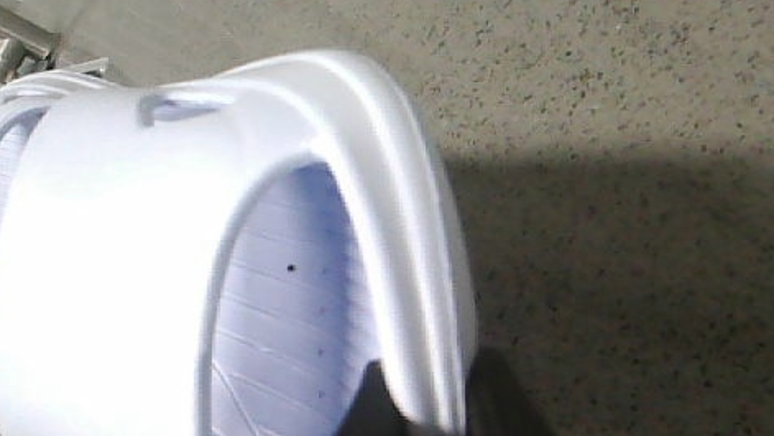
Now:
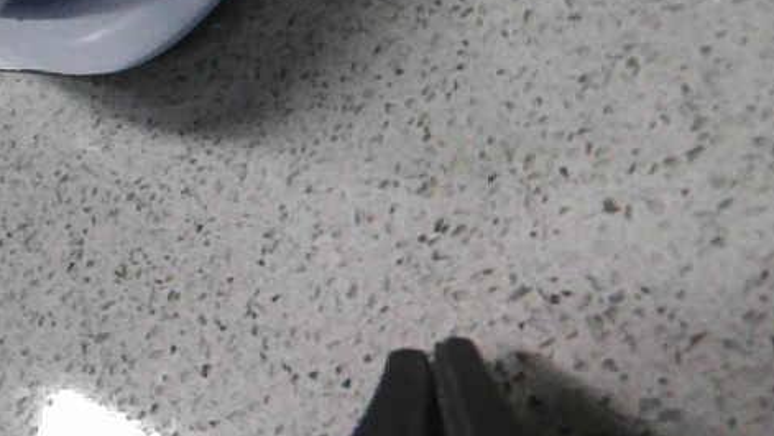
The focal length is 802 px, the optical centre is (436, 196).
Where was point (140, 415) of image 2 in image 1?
out of view
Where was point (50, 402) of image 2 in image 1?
out of view
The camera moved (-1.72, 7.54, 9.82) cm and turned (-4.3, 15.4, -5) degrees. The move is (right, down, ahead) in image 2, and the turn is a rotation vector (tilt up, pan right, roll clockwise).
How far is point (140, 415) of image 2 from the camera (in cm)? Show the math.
In image 1: out of view, so can't triangulate
Depth ≈ 16.8 cm
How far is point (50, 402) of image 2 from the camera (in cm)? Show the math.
In image 1: out of view, so can't triangulate
Depth ≈ 18.2 cm
